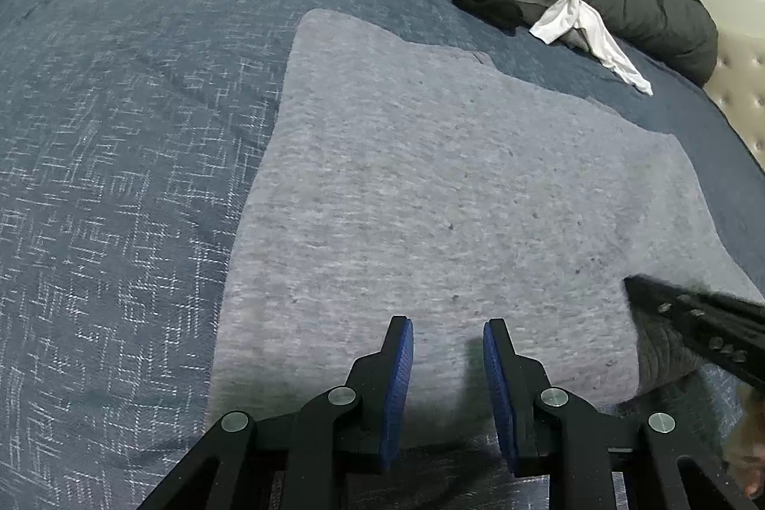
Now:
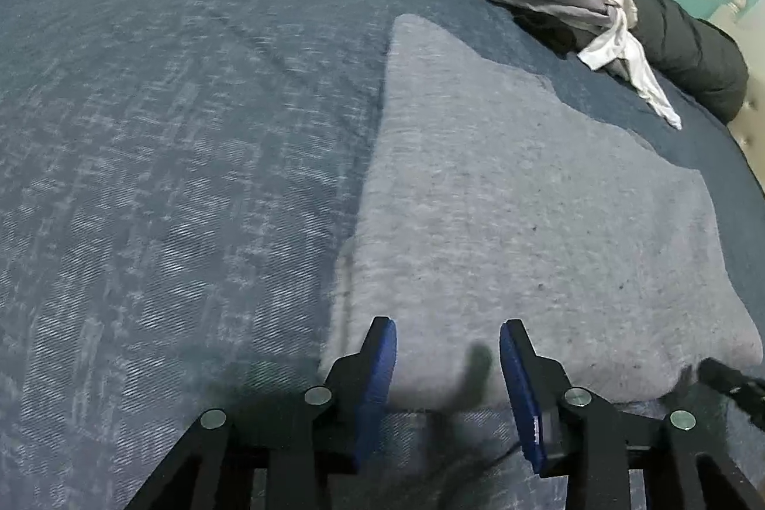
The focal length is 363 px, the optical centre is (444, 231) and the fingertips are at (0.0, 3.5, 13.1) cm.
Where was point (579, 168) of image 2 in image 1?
[525, 140]
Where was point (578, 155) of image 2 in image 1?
[522, 127]
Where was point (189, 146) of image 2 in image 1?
[86, 185]
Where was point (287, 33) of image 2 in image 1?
[193, 51]
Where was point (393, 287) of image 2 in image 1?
[262, 314]
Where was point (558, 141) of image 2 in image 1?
[496, 115]
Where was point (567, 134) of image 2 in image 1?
[508, 106]
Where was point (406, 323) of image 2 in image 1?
[279, 354]
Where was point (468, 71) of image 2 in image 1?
[380, 54]
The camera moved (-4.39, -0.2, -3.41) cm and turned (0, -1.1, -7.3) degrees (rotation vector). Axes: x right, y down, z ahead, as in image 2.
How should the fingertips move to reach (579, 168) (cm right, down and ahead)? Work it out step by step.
Same point in image 1: (525, 140)
Lens distortion: too large to triangulate
Depth ≈ 29.4 cm
Right of the camera ≈ 11.7 cm
Down from the camera ≈ -5.5 cm
From the fingertips = (right, down, depth) − fingertips = (11.7, -5.5, 29.4) − (0.0, 3.5, 13.1) = (11.7, -9.0, 16.3) cm
Between the fingers? no
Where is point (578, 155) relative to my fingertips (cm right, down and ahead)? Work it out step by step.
Same point in image 1: (522, 127)
Lens distortion: too large to triangulate
Depth ≈ 30.4 cm
Right of the camera ≈ 12.0 cm
Down from the camera ≈ -6.8 cm
From the fingertips = (right, down, depth) − fingertips = (12.0, -6.8, 30.4) − (0.0, 3.5, 13.1) = (12.0, -10.3, 17.3) cm
Between the fingers? no
